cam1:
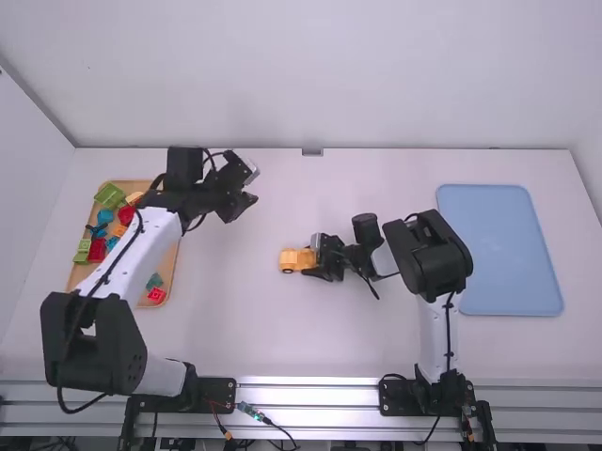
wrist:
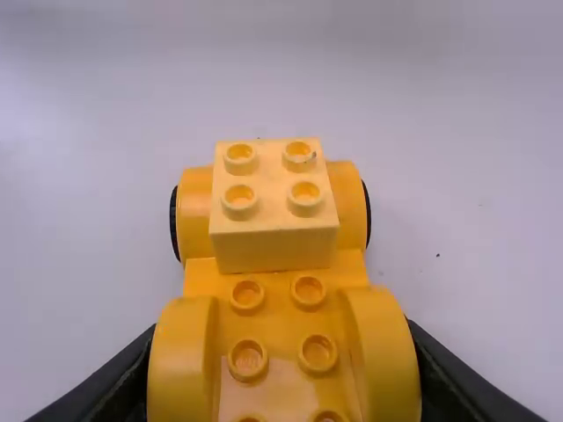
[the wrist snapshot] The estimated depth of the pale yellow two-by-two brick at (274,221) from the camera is 8.2 centimeters.
